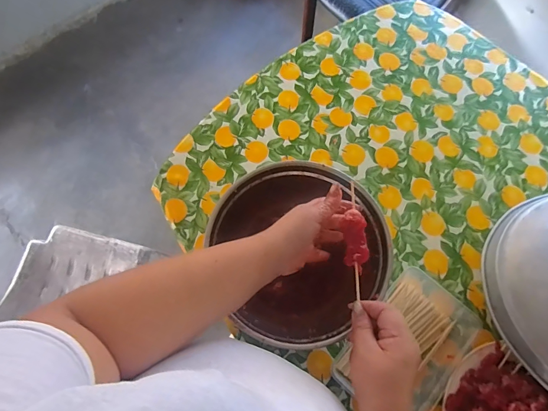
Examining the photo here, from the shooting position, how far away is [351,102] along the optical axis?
2.532 feet

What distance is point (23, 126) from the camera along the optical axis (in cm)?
155.3

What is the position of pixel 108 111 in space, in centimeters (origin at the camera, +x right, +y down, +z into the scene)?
(-73.5, -41.7, 158.1)

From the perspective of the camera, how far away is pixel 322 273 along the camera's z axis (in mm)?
610

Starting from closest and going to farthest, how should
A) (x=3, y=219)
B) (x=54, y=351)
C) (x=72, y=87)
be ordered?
(x=54, y=351) < (x=3, y=219) < (x=72, y=87)

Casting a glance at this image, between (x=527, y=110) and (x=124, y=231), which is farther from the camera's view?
(x=124, y=231)

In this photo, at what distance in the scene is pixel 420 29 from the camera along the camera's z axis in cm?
83.3

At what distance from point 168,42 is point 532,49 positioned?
149.5cm

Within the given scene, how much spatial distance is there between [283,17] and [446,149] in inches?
49.70

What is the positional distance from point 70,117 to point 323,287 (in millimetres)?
1483

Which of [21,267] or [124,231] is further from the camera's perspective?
[124,231]

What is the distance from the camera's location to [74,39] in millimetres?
1694

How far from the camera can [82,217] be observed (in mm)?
1480

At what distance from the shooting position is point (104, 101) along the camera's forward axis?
1.605 meters

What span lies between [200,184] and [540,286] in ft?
1.932

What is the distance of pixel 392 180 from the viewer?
71.8 cm

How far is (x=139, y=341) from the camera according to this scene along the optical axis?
0.333 metres

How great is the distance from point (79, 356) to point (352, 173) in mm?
570

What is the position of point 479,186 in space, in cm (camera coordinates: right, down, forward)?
(41.4, -3.8, 71.7)

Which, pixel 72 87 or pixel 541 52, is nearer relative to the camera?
pixel 541 52

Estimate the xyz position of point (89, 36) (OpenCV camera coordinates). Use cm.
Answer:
(-87.9, -80.3, 169.1)

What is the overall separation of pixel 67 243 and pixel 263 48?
1.182 metres

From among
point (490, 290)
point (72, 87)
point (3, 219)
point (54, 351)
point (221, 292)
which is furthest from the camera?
point (72, 87)
